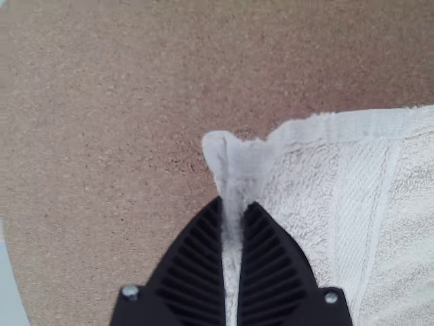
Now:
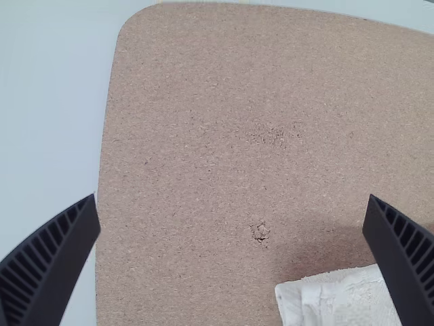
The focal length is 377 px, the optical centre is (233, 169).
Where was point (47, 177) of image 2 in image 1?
out of view
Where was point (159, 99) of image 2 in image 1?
[42, 124]
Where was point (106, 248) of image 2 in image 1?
[34, 313]
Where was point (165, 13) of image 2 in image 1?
out of view
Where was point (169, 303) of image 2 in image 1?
out of view
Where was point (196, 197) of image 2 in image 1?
[112, 255]
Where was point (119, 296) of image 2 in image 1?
out of view
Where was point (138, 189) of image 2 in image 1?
[45, 248]
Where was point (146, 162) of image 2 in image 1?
[45, 215]
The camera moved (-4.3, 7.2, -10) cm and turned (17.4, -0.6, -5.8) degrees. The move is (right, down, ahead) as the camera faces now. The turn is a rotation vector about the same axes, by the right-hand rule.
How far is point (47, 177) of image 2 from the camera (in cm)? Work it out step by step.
In image 1: out of view, so can't triangulate
Estimated depth ≈ 26.3 cm
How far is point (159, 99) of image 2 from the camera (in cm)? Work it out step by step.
In image 1: (42, 124)
Lens distortion: too large to triangulate
Estimated depth ≈ 27.6 cm
